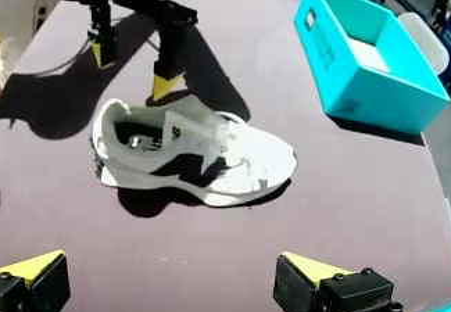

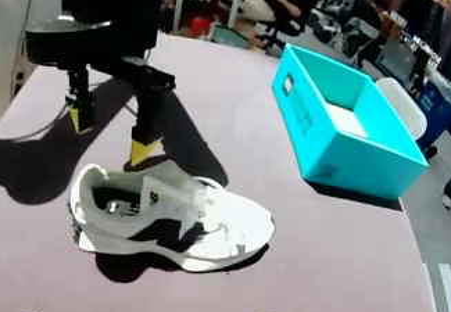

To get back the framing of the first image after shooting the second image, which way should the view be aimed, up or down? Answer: down
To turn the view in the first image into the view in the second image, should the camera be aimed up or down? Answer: up
